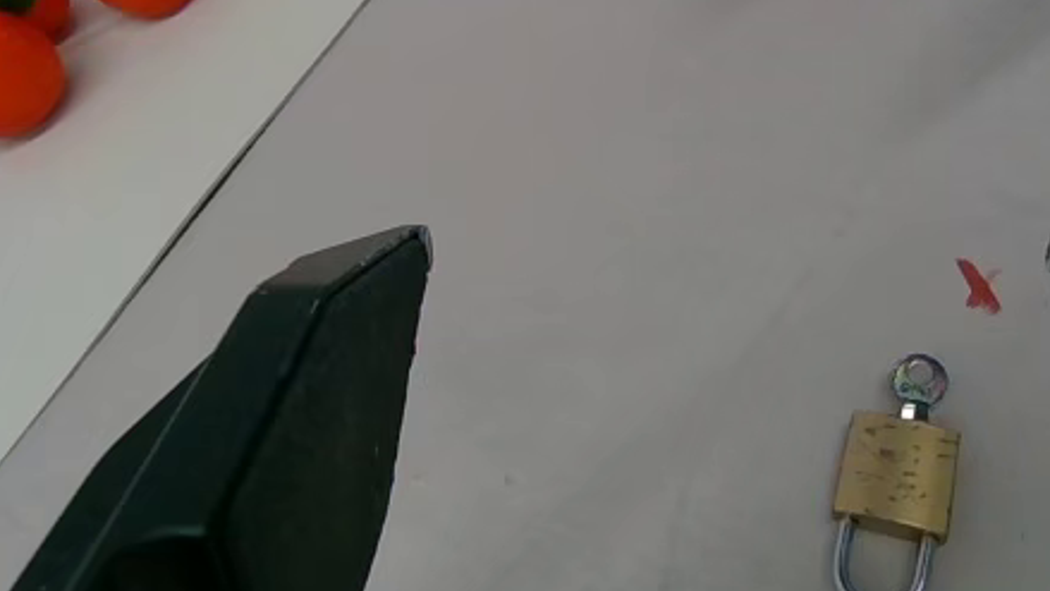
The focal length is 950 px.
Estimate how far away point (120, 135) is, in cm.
28.8
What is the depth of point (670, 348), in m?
0.214
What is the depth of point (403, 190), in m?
0.256
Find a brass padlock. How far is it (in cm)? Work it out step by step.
Position in the image: (893, 491)
Opposite edges: (839, 478), (953, 494)
Size in pixels = sqrt((953 - 839)^2 + (494 - 478)^2) = 115 px
True size: about 2.2 cm
Distance from the camera = focal length * true size / size in pixels = 950 * 2.2 / 115 = 18.2 cm
